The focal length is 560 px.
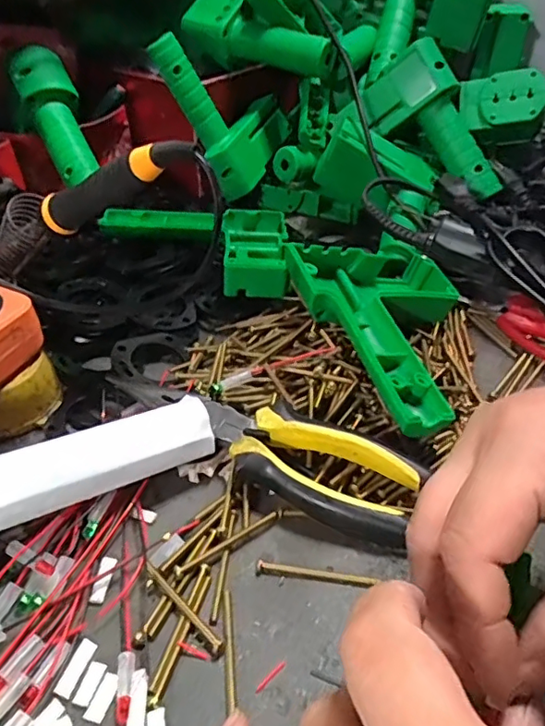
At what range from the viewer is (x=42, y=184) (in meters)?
0.534

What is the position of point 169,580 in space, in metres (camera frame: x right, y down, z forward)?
(-0.047, 0.099, 0.255)

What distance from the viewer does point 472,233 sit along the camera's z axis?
420 millimetres

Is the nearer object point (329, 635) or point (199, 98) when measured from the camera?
point (329, 635)

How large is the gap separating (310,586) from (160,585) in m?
0.068

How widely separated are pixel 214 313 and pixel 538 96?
37.3cm

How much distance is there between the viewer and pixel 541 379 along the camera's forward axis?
1.224ft

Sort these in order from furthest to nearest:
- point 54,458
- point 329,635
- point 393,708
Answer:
1. point 54,458
2. point 329,635
3. point 393,708

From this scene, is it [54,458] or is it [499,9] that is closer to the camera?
[54,458]

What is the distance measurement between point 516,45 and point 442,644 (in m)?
0.593

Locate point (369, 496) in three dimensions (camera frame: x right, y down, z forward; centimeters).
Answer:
(5.1, 7.0, 29.1)

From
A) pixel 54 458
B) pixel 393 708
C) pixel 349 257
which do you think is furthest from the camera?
pixel 349 257

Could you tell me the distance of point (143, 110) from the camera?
58.4 cm

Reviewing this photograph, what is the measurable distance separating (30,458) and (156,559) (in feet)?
0.248

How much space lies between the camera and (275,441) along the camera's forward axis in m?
0.303

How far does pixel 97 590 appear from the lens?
255 mm

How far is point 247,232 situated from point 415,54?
222 millimetres

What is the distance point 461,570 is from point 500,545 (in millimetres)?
13

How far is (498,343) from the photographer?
399 millimetres

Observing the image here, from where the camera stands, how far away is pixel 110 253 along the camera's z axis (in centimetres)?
44.0

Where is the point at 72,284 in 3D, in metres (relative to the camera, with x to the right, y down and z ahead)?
(-0.149, -0.058, 0.416)

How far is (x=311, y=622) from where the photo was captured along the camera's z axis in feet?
0.802

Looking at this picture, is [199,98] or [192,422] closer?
[192,422]
